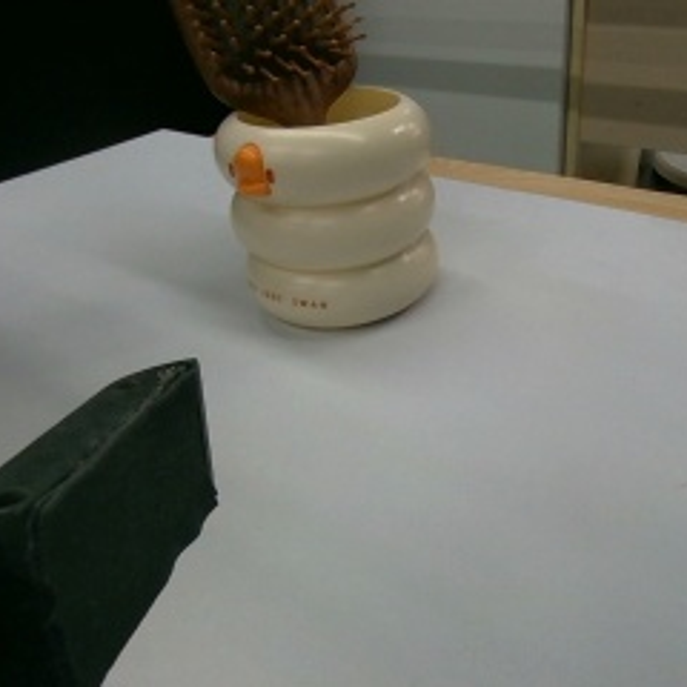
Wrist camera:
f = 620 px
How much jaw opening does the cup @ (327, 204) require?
97 millimeters
